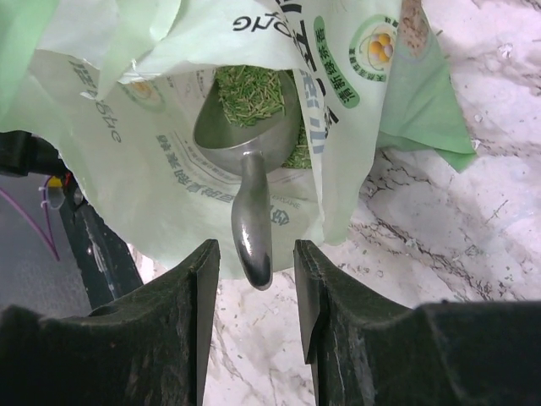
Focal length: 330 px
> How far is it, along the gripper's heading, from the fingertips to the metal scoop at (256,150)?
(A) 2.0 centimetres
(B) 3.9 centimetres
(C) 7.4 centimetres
C
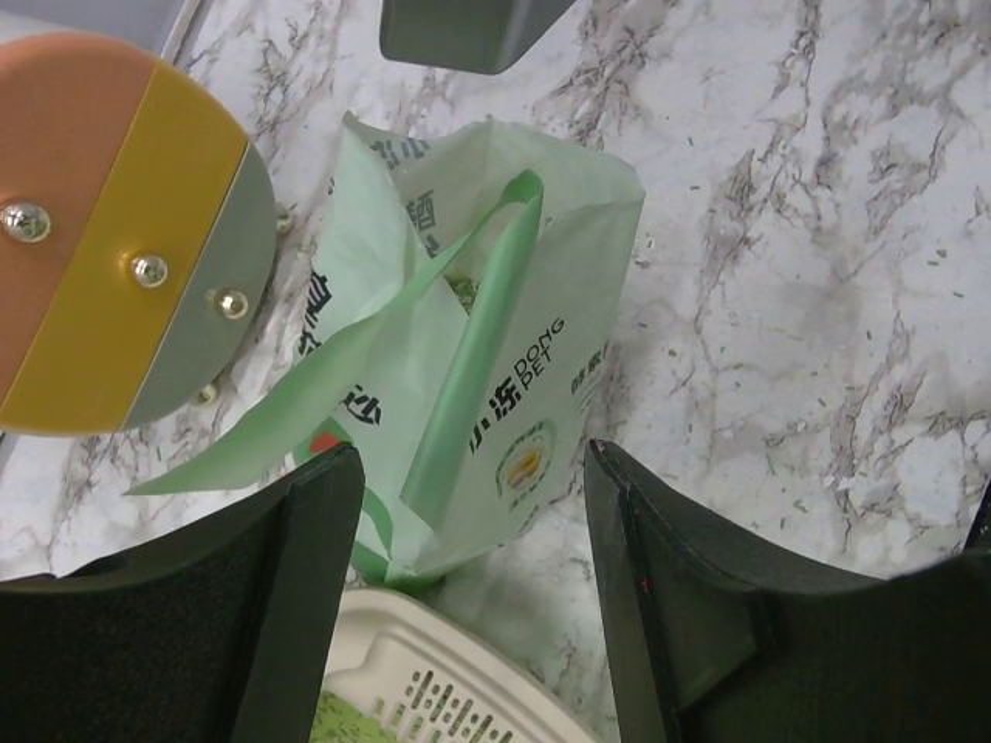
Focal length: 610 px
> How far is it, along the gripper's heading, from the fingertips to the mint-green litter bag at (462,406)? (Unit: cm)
1.7 centimetres
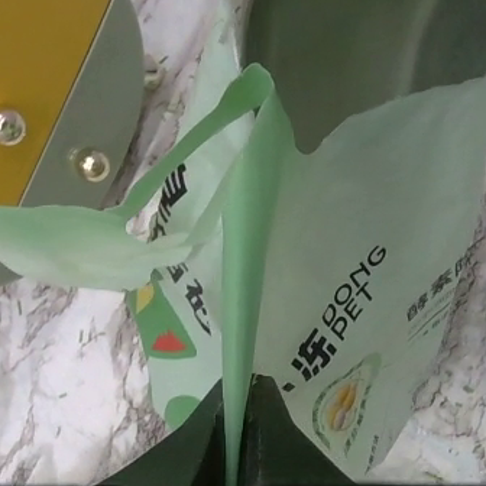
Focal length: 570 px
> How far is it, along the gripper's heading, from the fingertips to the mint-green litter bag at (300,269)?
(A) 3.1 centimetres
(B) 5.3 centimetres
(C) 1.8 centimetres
A
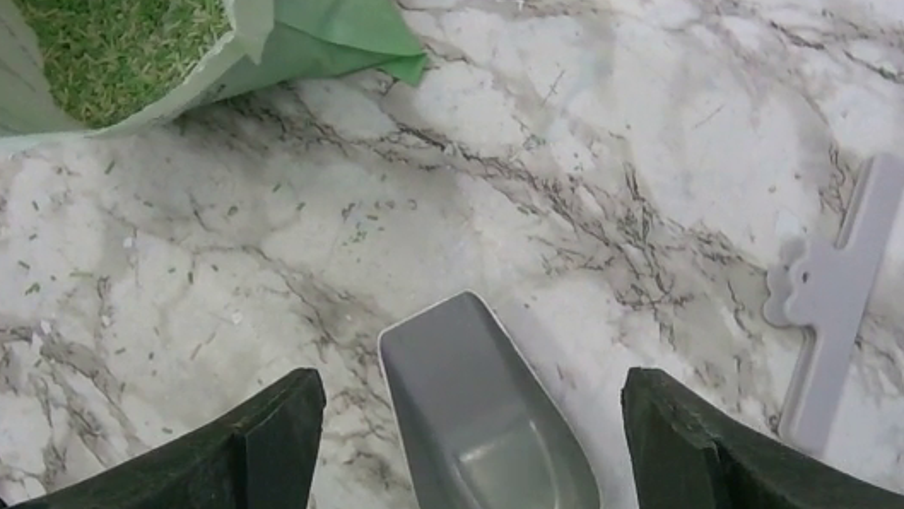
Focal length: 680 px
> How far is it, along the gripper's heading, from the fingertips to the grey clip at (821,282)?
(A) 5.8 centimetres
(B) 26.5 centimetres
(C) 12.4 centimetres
C
